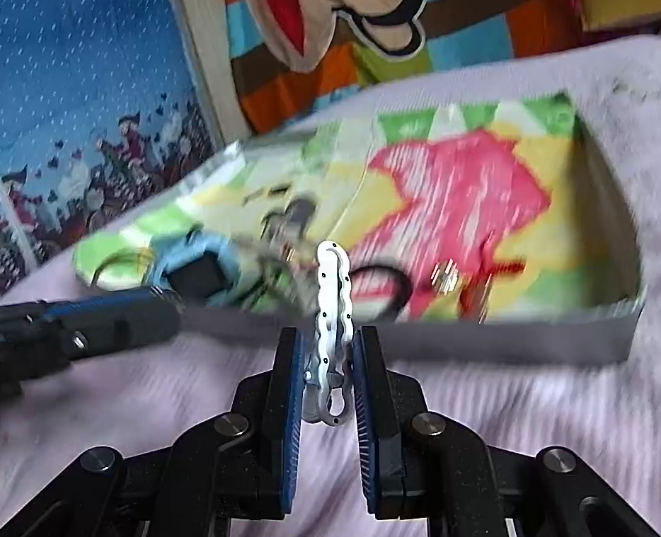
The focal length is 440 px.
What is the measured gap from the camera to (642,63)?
13.44 inches

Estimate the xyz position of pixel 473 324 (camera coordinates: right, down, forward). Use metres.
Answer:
(0.055, 0.022, 0.160)

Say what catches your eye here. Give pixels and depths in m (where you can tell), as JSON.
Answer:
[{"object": "black hair tie", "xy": [381, 291]}, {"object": "red charm", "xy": [473, 293], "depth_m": 0.213}, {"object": "blue watch", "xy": [201, 272], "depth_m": 0.252}, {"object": "white hair clip", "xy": [332, 318], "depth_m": 0.128}]

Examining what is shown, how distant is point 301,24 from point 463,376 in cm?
143.5

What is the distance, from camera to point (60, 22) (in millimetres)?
794

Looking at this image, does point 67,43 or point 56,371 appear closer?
point 56,371

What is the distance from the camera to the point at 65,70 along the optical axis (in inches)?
32.87

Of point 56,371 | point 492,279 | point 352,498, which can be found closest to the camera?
point 56,371

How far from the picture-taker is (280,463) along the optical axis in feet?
0.243

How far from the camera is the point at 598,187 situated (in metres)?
0.239

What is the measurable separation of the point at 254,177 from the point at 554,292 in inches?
12.31

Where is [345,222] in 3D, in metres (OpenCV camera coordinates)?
(0.011, -0.033, 0.313)

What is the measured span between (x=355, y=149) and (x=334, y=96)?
1.025 meters

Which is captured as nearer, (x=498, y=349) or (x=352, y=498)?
(x=352, y=498)

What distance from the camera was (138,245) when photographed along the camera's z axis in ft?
1.100

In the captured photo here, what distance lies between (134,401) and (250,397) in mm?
157

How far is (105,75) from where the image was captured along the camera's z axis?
0.936 m

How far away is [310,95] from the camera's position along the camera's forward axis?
53.00 inches
